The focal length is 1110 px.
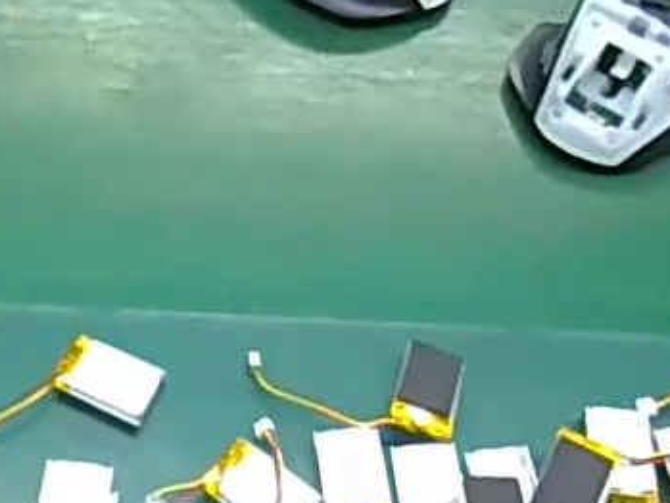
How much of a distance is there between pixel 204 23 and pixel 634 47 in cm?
17.8

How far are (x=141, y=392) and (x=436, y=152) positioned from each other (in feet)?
0.60

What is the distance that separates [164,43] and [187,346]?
155 mm

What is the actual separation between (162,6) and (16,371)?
0.632ft

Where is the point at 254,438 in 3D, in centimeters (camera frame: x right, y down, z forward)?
(-2.5, 5.8, 35.0)

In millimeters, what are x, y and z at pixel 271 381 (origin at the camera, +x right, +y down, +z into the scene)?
(-21, 42, 364)

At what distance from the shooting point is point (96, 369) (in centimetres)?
35.2

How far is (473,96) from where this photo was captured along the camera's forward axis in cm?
47.4

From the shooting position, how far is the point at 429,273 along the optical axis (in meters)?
0.49

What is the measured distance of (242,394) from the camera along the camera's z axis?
1.189 feet

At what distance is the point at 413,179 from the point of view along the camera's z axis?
18.70 inches

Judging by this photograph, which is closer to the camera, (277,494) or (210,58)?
(277,494)

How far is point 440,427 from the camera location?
0.36 meters

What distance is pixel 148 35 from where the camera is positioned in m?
0.47

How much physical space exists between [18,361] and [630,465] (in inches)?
7.72

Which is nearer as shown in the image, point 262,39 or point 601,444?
point 601,444

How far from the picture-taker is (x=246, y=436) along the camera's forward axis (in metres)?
0.35

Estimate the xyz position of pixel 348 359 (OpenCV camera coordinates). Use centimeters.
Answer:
(0.4, 3.5, 36.8)

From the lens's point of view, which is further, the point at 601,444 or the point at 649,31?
the point at 649,31

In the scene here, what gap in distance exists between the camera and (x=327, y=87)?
45.9 cm

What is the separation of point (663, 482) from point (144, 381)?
0.540 ft
